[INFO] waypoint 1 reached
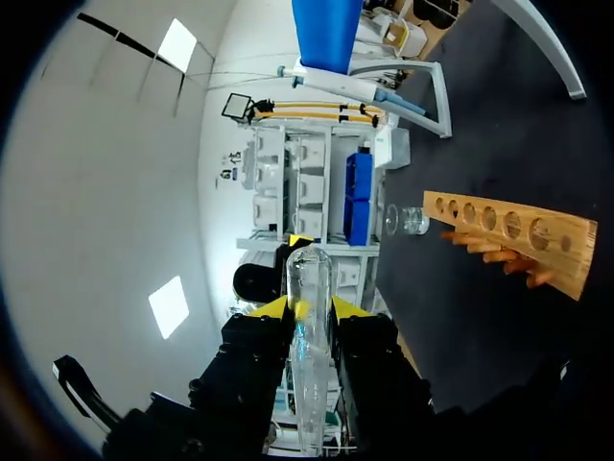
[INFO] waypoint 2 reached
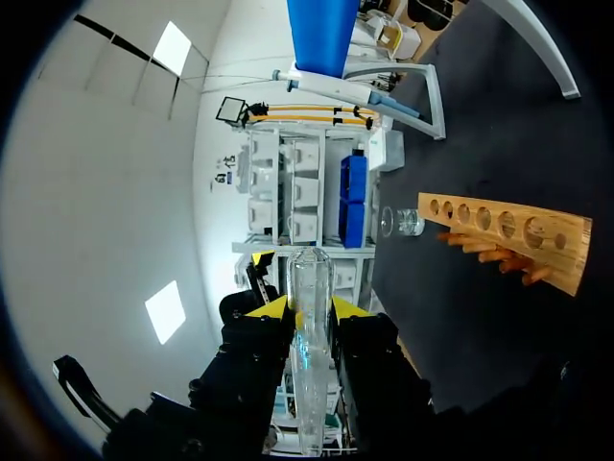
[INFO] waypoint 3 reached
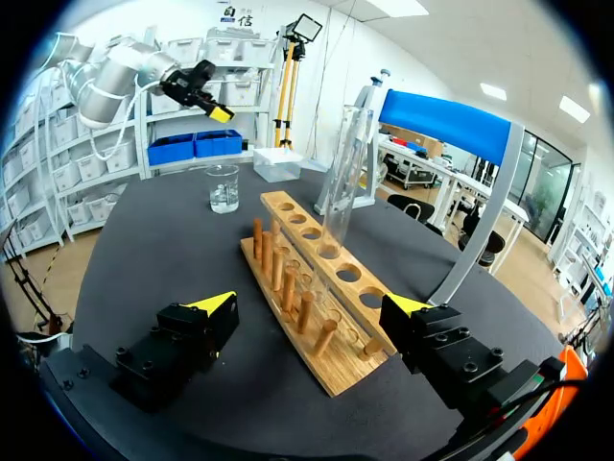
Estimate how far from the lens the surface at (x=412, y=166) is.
Somewhere near 284.7 cm.
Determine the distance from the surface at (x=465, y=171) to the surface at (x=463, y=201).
Roughly 282.2 cm.
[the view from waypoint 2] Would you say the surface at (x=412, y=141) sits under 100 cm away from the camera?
yes
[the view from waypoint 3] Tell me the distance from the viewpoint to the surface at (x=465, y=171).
Somewhere near 425.3 cm.
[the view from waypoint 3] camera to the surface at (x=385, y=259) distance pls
It's about 31.5 cm away.
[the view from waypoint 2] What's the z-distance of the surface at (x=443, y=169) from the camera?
It's about 30.8 cm away.
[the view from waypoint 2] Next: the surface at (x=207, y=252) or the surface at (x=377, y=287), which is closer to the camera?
The surface at (x=377, y=287), I think.
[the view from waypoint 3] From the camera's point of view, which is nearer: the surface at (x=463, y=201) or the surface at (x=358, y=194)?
Looks like the surface at (x=358, y=194).
